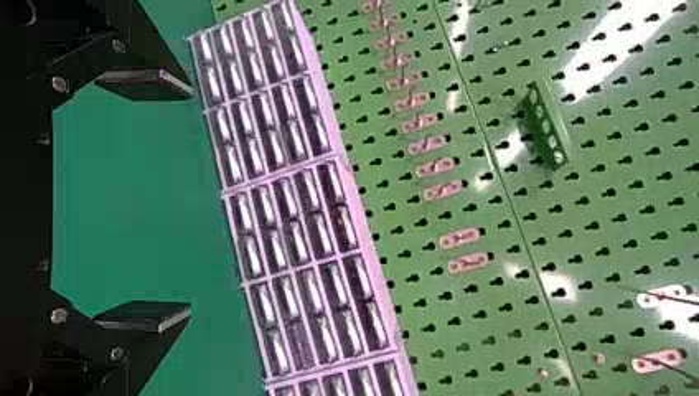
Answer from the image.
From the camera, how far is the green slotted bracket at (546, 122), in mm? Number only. 647
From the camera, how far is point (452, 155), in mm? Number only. 724
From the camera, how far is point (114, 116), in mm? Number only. 448
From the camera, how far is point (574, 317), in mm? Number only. 648
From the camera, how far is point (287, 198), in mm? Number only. 608
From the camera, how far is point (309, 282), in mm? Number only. 587
